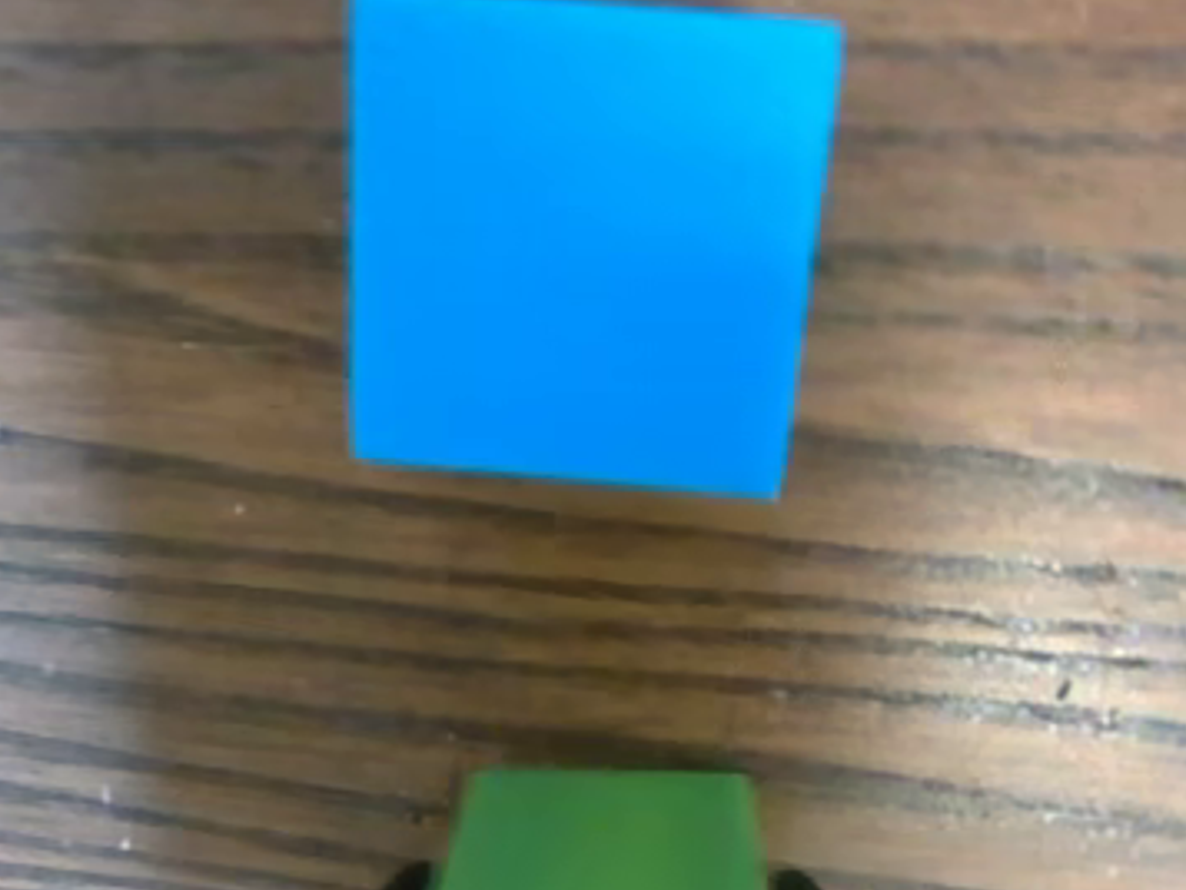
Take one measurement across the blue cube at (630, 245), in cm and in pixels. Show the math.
Actual size ≈ 2.9 cm
Edge pixels: (352, 223), (812, 260)
Apparent size = √((812 − 352)² + (260 − 223)²) = 461 px
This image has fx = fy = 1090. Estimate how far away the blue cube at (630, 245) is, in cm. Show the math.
Distance from the camera = focal length × actual size ÷ apparent size = 1090 × 2.9 ÷ 461 = 6.9 cm
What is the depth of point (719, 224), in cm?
6.8
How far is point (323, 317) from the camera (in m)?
0.090
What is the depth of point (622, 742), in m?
0.101
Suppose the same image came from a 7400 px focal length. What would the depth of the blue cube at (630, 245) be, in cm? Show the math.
Distance from the camera = focal length × actual size ÷ apparent size = 7400 × 2.9 ÷ 461 = 46.6 cm
